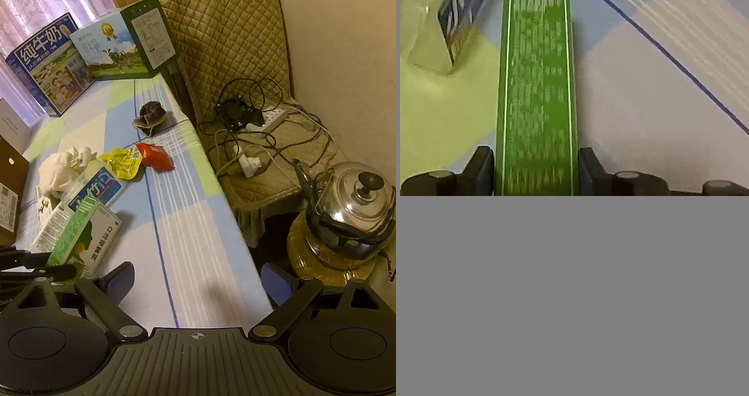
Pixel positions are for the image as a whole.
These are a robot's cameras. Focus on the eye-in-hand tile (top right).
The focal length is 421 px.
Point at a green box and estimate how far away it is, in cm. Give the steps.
Position in the image: (536, 87)
Endpoints: (497, 107), (575, 107)
Apparent size = 575 - 497 = 78 px
True size ≈ 2.9 cm
Distance from the camera = focal length * true size / apparent size = 421 * 2.9 / 78 = 15.7 cm
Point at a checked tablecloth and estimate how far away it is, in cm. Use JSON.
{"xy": [689, 14], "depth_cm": 26.6}
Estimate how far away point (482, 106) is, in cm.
22.1
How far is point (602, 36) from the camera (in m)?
0.250
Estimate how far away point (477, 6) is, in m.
0.238
